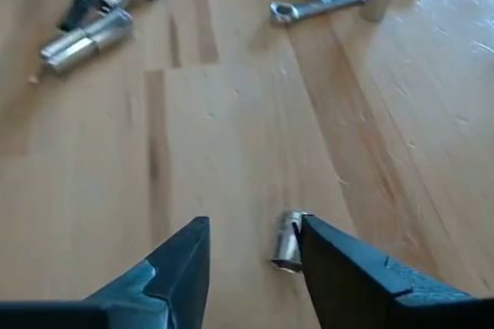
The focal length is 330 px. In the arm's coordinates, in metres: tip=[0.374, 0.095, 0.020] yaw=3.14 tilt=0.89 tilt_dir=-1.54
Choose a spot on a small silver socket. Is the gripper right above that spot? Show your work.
Small silver socket: at (288, 242)
Where the gripper would land: (254, 258)
Error right in the picture ~ 0.014 m
Error up in the picture ~ 0.006 m
Picture right, in the arm's axes = (cos(yaw), sin(yaw)) = (cos(3.14), sin(3.14)) = (-1.000, 0.002)
Picture up, in the arm's axes = (-sin(yaw), cos(yaw)) = (-0.002, -1.000)
Move = error right * picture right + error up * picture up = 0.014 * (-1.000, 0.002) + 0.006 * (-0.002, -1.000) = (-0.014, -0.006) m
Target = tip + move = (0.374, 0.095) + (-0.014, -0.006) = (0.360, 0.089) m
Distance to move = sqrt((-0.014)**2 + (-0.006)**2) = 0.015 m
Lined up (within 0.02 m)? 0.015 < 0.02, so yes
